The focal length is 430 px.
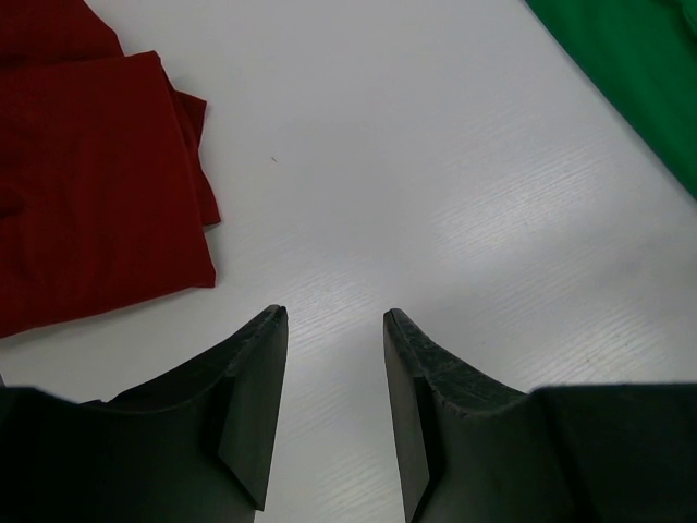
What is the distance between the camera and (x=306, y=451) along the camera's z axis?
33.0 centimetres

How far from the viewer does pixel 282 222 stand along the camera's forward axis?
35.5cm

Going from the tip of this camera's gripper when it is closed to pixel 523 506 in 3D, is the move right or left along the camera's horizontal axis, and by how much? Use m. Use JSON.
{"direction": "right", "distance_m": 0.021}

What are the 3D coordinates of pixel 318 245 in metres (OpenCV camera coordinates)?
(-0.027, -0.018, 0.351)

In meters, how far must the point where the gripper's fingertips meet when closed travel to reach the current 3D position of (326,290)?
0.197

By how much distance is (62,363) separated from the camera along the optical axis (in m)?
0.346

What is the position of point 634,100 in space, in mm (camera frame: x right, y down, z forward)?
(235, -139, 350)

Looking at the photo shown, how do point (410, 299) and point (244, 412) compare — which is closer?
point (244, 412)

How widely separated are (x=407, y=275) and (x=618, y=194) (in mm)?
186

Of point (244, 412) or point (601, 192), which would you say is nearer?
point (244, 412)

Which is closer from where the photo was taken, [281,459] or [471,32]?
[281,459]

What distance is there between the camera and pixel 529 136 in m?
0.357

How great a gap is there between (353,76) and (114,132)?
0.197 m

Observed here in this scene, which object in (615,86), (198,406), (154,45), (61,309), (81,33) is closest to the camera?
(198,406)

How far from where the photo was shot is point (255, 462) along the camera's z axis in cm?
9.8

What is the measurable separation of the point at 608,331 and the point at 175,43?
0.442m

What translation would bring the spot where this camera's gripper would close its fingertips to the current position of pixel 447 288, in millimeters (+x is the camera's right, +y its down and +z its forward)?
(83, 0, 193)

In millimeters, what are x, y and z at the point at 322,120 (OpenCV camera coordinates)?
(-25, -126, 365)

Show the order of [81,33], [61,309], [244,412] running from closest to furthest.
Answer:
1. [244,412]
2. [61,309]
3. [81,33]

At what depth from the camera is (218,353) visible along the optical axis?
10.0 cm

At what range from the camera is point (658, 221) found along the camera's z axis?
13.53 inches

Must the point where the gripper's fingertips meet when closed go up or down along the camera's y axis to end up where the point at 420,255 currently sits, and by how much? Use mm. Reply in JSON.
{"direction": "up", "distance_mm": 26}

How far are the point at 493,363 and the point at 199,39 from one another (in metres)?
0.376

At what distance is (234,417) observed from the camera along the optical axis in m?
0.081

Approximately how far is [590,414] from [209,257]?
0.325 m

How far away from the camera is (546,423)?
0.109 feet

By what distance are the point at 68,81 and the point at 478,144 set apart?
0.317 meters
